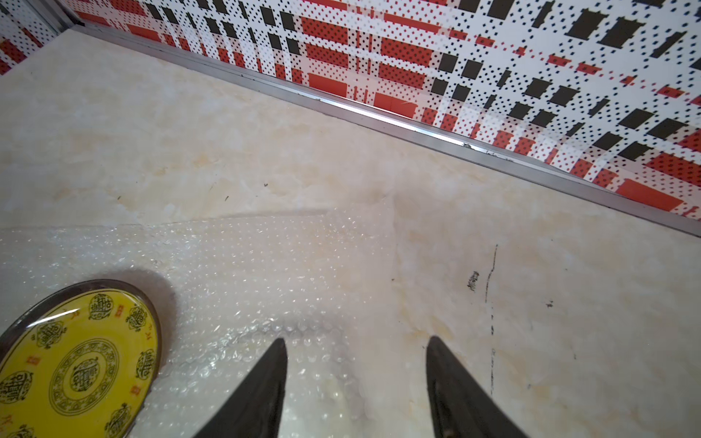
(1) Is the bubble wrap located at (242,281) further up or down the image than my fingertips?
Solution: up
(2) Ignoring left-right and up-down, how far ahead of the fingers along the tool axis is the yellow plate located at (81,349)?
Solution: 8.8 centimetres
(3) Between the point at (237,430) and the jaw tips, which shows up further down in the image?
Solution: the point at (237,430)
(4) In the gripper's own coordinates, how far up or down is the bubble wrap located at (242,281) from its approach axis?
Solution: 8.6 centimetres down
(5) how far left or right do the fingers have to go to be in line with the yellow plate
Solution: 25.4 centimetres to the left
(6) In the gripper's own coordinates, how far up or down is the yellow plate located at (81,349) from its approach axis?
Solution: 11.9 centimetres down
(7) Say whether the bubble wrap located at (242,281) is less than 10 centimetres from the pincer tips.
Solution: no
